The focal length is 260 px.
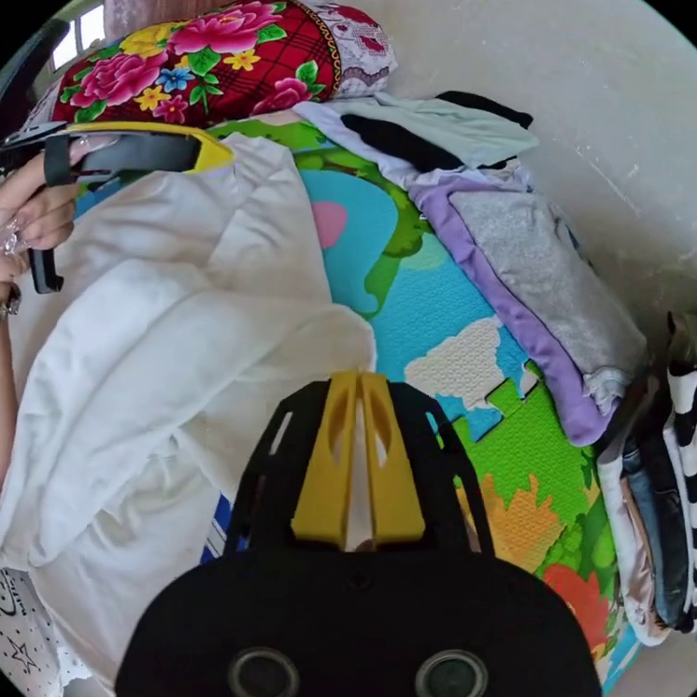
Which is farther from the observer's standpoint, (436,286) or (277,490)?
(436,286)

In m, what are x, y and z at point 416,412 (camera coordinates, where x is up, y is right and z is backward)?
(-0.023, 0.025, -0.091)

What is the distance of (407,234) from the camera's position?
320mm

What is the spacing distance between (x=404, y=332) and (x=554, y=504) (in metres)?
0.25

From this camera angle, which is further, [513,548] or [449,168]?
[449,168]

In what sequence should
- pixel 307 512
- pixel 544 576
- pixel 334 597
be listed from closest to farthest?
pixel 334 597, pixel 307 512, pixel 544 576

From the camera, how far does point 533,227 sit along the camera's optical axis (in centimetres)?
32.0

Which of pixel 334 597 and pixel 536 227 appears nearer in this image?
pixel 334 597

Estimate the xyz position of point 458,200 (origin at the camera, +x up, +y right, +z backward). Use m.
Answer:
(0.204, 0.145, -0.309)

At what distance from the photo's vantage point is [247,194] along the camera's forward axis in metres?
0.30

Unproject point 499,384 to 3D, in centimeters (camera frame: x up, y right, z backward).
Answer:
(-3.5, 15.7, -24.4)

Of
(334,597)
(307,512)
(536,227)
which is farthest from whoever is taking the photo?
(536,227)

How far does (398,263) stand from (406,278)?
0.080 feet

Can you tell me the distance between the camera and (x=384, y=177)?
0.37 metres

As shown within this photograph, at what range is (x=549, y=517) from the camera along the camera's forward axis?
0.19 meters

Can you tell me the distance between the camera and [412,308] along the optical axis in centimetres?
27.2

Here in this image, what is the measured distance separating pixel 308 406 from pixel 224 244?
0.787ft

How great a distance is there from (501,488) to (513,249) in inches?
11.61

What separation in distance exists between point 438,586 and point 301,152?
537 millimetres

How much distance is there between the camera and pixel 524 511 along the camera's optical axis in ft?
0.62

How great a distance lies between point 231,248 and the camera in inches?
9.93

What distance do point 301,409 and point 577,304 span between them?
1.209 ft

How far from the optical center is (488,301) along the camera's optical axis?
28.5 centimetres
